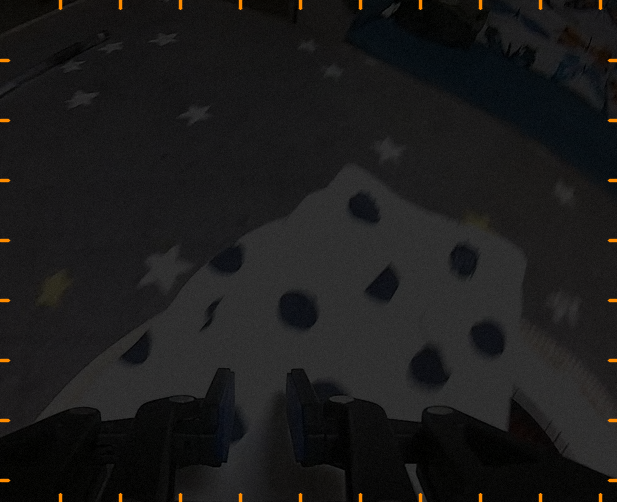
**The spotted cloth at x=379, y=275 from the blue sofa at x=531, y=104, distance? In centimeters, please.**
approximately 109.2 cm

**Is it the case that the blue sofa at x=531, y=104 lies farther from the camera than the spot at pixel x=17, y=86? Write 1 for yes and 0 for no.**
1

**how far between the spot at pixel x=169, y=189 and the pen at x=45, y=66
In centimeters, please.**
approximately 21.5 cm

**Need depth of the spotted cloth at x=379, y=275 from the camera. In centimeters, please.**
approximately 21.4 cm

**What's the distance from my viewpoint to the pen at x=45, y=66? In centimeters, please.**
approximately 33.4 cm

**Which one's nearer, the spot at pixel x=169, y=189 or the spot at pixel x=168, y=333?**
the spot at pixel x=168, y=333

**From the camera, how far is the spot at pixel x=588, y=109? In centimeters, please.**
approximately 113.6 cm

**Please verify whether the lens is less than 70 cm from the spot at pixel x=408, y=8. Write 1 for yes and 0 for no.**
0

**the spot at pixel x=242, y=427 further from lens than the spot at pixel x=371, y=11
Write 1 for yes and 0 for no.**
0

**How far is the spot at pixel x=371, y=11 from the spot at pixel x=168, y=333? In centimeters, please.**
approximately 119.8 cm

